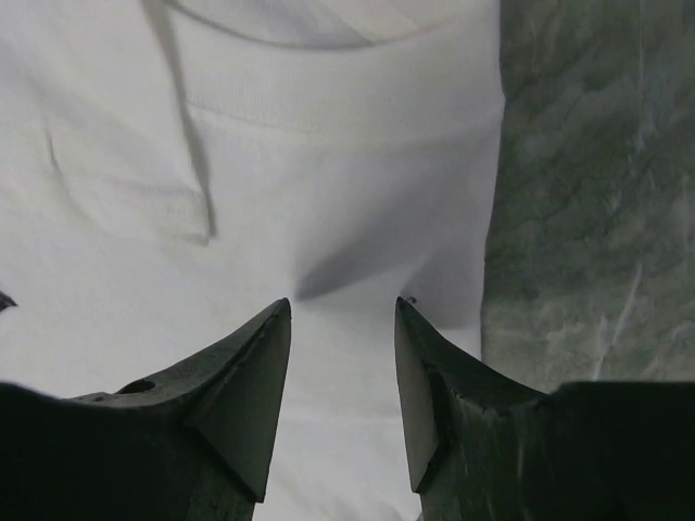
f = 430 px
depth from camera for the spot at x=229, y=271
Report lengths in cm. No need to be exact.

17 centimeters.

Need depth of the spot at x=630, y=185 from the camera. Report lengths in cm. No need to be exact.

12 centimeters.

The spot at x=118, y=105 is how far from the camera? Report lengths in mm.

136 millimeters.

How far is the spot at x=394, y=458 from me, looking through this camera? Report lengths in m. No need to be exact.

0.21 meters.

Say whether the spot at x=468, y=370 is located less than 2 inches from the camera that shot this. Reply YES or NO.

NO.

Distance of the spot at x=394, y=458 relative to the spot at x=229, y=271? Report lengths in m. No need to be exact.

0.12 meters.

